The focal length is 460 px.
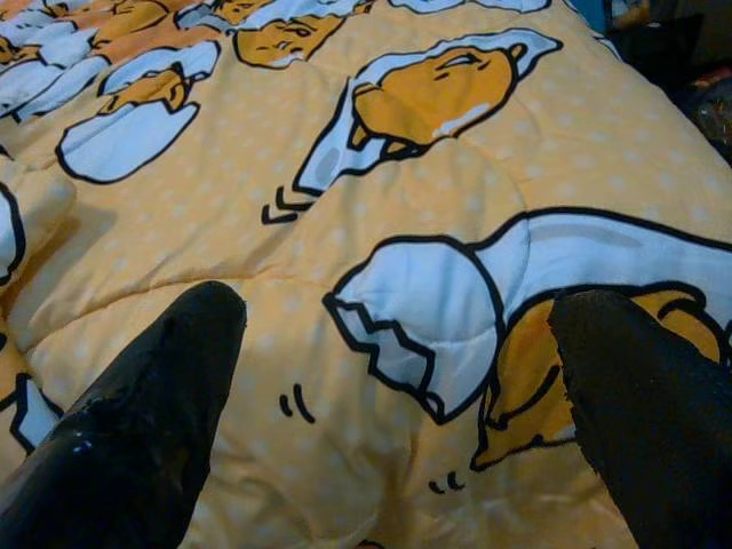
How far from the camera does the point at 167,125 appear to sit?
41.8 centimetres

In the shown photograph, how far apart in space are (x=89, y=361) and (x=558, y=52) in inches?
16.50

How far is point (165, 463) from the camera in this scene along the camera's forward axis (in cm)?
6.5

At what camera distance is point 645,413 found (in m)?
0.070

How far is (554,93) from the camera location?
0.335 meters

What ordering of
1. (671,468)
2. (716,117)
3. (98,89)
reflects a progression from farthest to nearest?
(716,117) > (98,89) > (671,468)

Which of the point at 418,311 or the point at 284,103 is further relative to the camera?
the point at 284,103

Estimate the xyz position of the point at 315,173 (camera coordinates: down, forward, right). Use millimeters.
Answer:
(-69, 327, -34)

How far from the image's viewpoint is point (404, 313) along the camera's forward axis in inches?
10.06

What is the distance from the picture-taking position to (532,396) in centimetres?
27.0

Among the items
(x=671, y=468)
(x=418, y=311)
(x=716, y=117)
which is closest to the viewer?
(x=671, y=468)

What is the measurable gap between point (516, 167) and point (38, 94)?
0.530 meters

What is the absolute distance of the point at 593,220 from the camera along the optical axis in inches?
10.26

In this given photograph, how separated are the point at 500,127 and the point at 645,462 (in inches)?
11.11

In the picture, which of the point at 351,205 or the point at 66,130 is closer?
the point at 351,205

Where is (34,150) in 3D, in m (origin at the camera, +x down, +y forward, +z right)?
(-0.110, 0.421, -0.300)

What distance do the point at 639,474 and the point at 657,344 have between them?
0.067 feet

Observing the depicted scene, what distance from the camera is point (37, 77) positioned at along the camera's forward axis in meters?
0.559

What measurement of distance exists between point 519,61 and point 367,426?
30.2 centimetres

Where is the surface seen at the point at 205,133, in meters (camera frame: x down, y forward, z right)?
(-0.118, 0.394, -0.135)

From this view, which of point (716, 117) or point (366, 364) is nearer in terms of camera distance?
point (366, 364)

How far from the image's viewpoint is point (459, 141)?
316mm

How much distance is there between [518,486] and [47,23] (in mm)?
922
